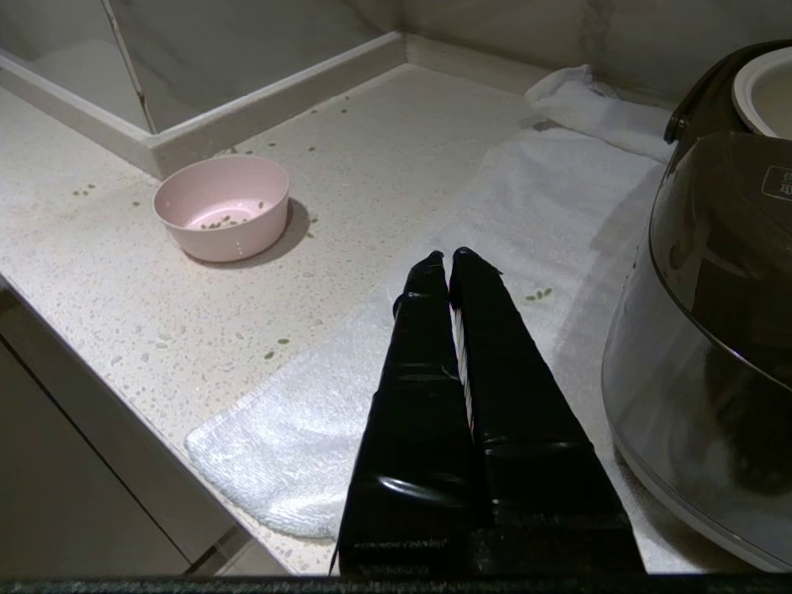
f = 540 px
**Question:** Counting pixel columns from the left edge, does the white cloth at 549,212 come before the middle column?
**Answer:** no

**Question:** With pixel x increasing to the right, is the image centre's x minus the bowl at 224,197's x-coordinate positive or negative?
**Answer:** positive

